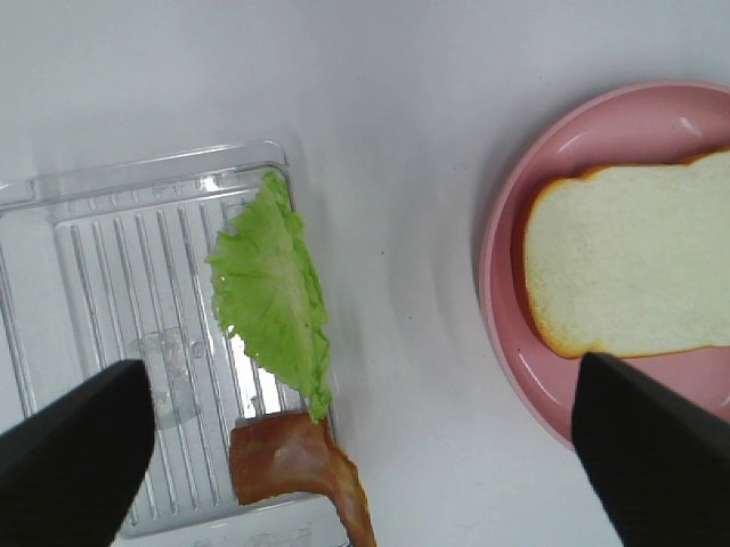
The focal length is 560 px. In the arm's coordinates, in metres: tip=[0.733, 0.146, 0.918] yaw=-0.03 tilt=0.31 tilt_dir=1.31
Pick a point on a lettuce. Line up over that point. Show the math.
Lettuce: pixel (267, 291)
Going straight down, the gripper lands at: (330, 285)
Gap right in the picture ~ -0.032 m
Gap up in the picture ~ -0.001 m
Picture right, in the arm's axes = (cos(yaw), sin(yaw)) = (cos(-0.03), sin(-0.03)) = (1.000, -0.030)
Picture up, in the arm's axes = (-sin(yaw), cos(yaw)) = (0.030, 1.000)
Move = gap right * picture right + gap up * picture up = -0.032 * (1.000, -0.030) + (-0.001) * (0.030, 1.000) = (-0.032, 0.000) m
Goal = tip + move = (0.733, 0.146) + (-0.032, 0.000) = (0.701, 0.146) m
Distance to move = sqrt((-0.032)**2 + 0.000**2) = 0.032 m
Lined up before the move (within 0.02 m)? 0.032 >= 0.02, so no
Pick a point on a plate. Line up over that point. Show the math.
Plate: pixel (665, 120)
Going straight down, the gripper lands at: (330, 285)
Gap right in the picture ~ 0.180 m
Gap up in the picture ~ 0.092 m
Picture right, in the arm's axes = (cos(yaw), sin(yaw)) = (cos(-0.03), sin(-0.03)) = (1.000, -0.030)
Picture up, in the arm's axes = (-sin(yaw), cos(yaw)) = (0.030, 1.000)
Move = gap right * picture right + gap up * picture up = 0.180 * (1.000, -0.030) + 0.092 * (0.030, 1.000) = (0.183, 0.087) m
Goal = tip + move = (0.733, 0.146) + (0.183, 0.087) = (0.916, 0.233) m
Distance to move = sqrt(0.183**2 + 0.087**2) = 0.203 m
Lined up before the move (within 0.02 m)? 0.203 >= 0.02, so no
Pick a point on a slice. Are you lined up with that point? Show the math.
Slice: pixel (627, 250)
Going straight down, the gripper lands at: (330, 285)
Gap right in the picture ~ 0.151 m
Gap up in the picture ~ 0.023 m
Picture right, in the arm's axes = (cos(yaw), sin(yaw)) = (cos(-0.03), sin(-0.03)) = (1.000, -0.030)
Picture up, in the arm's axes = (-sin(yaw), cos(yaw)) = (0.030, 1.000)
Move = gap right * picture right + gap up * picture up = 0.151 * (1.000, -0.030) + 0.023 * (0.030, 1.000) = (0.152, 0.018) m
Goal = tip + move = (0.733, 0.146) + (0.152, 0.018) = (0.885, 0.164) m
Distance to move = sqrt(0.152**2 + 0.018**2) = 0.153 m
Lined up (within 0.02 m)? 0.153 >= 0.02, so no
